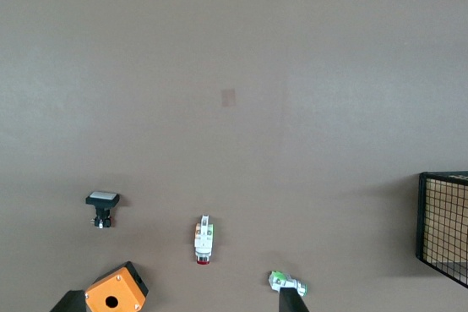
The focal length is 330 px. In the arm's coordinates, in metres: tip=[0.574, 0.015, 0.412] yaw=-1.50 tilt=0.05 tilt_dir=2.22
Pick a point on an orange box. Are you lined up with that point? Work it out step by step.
Orange box: pixel (119, 292)
Going straight down, the gripper lands at: (209, 180)
Error right in the image ≈ -0.152 m
Error up in the image ≈ -0.176 m
Image right, in the arm's axes = (cos(yaw), sin(yaw)) = (cos(-1.50), sin(-1.50)) = (0.071, -0.997)
Image up, in the arm's axes = (-sin(yaw), cos(yaw)) = (0.997, 0.071)
Move = error right × image right + error up × image up = -0.152 × (0.071, -0.997) + (-0.176) × (0.997, 0.071) = (-0.186, 0.139) m
New position = tip + move = (0.574, 0.015) + (-0.186, 0.139) = (0.388, 0.154) m
Length of the move = √((-0.186)² + 0.139²) = 0.232 m
Lined up (within 0.02 m)? 0.232 ≥ 0.02, so no
